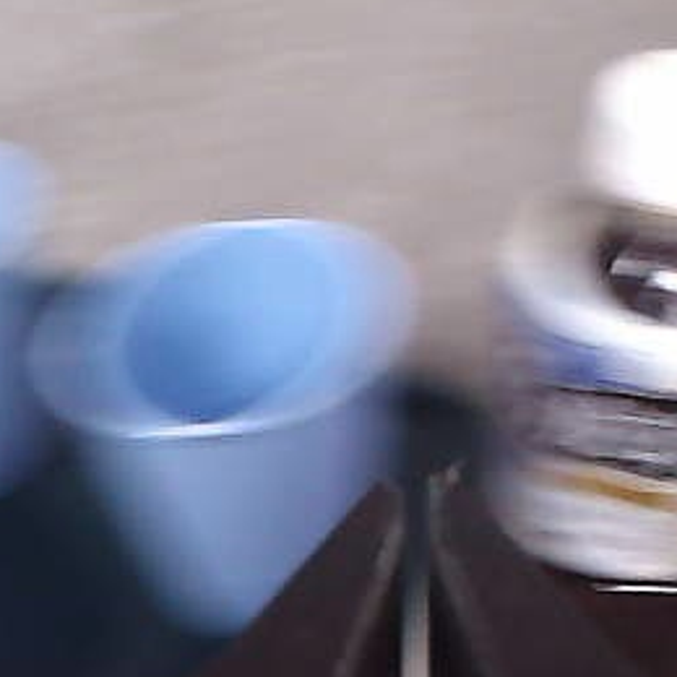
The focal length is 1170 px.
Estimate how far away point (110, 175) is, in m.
0.559
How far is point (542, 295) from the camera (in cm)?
23.5
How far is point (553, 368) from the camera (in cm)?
23.8
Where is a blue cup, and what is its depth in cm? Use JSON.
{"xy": [217, 365], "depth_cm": 37.4}
